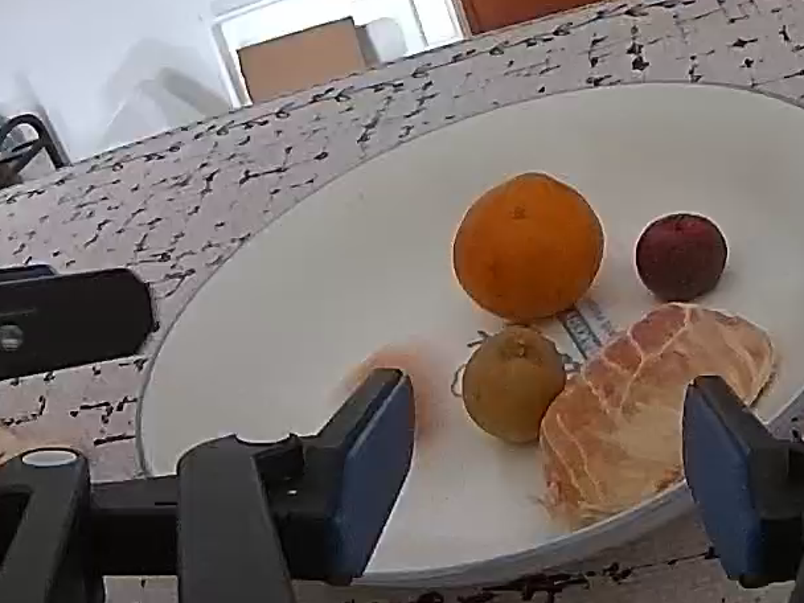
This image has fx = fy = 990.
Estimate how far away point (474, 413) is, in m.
0.24
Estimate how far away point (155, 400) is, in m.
0.25
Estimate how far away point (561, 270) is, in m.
0.27
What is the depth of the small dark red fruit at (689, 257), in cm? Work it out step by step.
Physical span ≈ 2.5 cm
Edges: (635, 257), (726, 257)
Span in pixels = 726 - 635 = 91 px
Depth = focal length · physical span / span in pixels = 990 · 2.5 / 91 = 27.2 cm
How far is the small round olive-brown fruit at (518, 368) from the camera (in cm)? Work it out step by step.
Physical span ≈ 2.8 cm
Edges: (485, 432), (537, 332)
Span in pixels = √((537 - 485)² + (432 - 332)²) = 113 px
Depth = focal length · physical span / span in pixels = 990 · 2.8 / 113 = 24.5 cm
